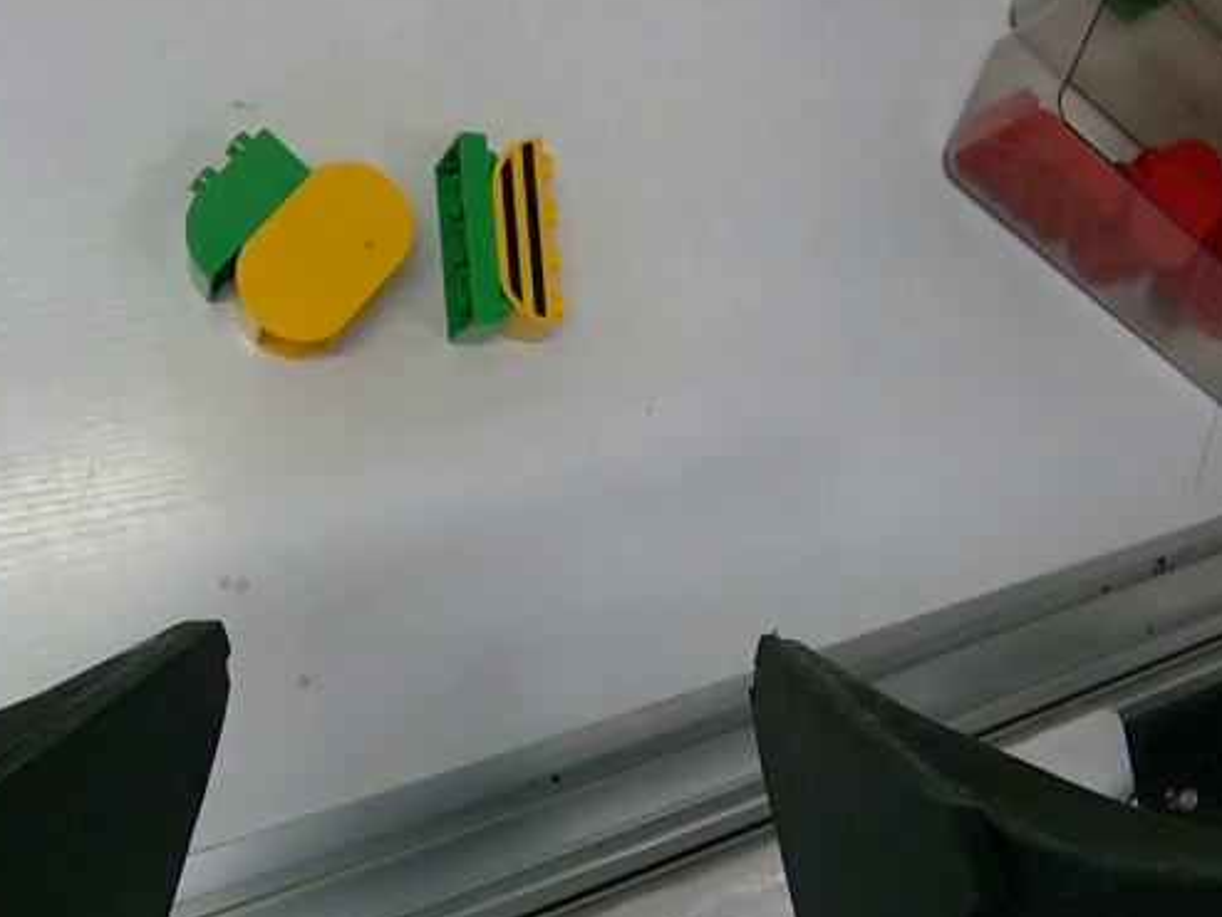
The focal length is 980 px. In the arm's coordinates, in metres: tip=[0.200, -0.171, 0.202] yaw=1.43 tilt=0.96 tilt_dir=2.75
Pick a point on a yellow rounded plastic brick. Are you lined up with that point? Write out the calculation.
Yellow rounded plastic brick: pixel (338, 236)
Spot straight below the gripper: (317, 612)
Offset right in the image: about 0.000 m
Offset up in the image: about 0.118 m
Image right, in the arm's axes = (cos(yaw), sin(yaw)) = (cos(1.43), sin(1.43)) = (0.140, 0.990)
Image up, in the arm's axes = (-sin(yaw), cos(yaw)) = (-0.990, 0.140)
Move = offset right * image right + offset up * image up = 0.000 * (0.140, 0.990) + 0.118 * (-0.990, 0.140) = (-0.117, 0.017) m
New position = tip + move = (0.200, -0.171) + (-0.117, 0.017) = (0.083, -0.154) m
Length of the move = sqrt((-0.117)^2 + 0.017^2) = 0.118 m
Lined up (within 0.02 m)? 0.118 >= 0.02, so no
